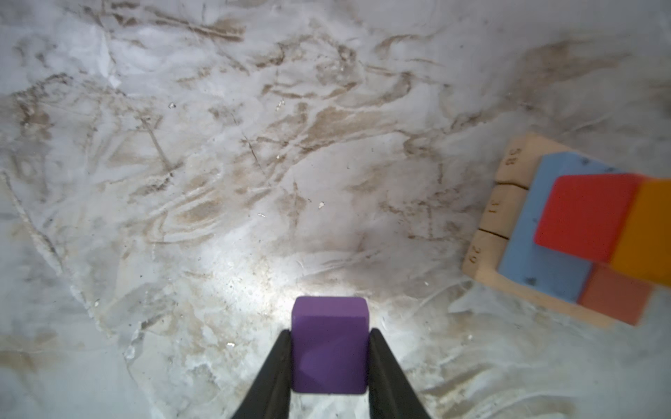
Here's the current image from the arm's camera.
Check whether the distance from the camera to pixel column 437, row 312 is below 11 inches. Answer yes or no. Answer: Yes
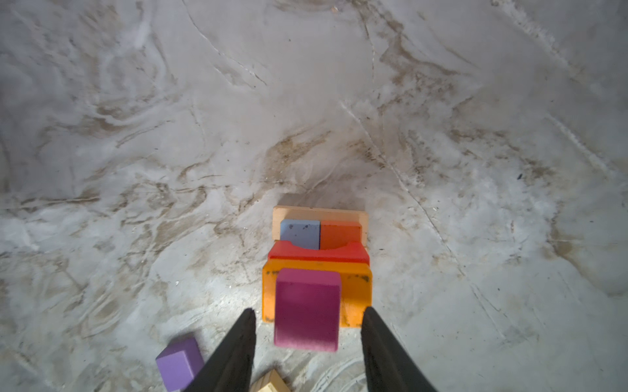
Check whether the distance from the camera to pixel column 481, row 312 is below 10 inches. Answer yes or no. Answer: Yes
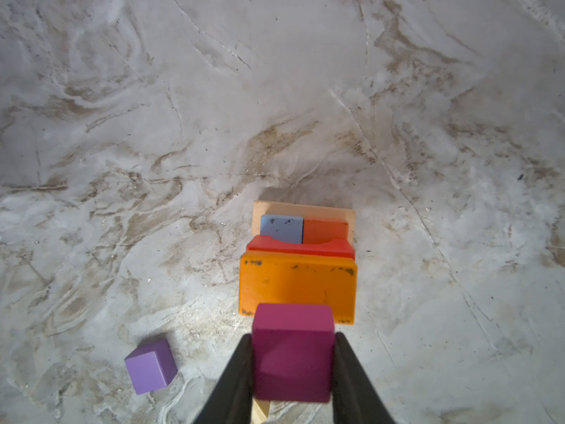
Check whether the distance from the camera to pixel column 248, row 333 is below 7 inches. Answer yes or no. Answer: Yes
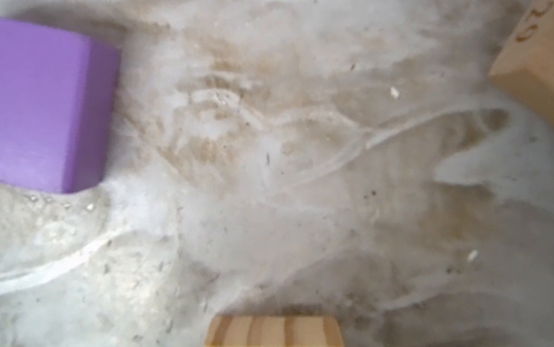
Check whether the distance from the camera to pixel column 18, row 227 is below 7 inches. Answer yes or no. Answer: Yes
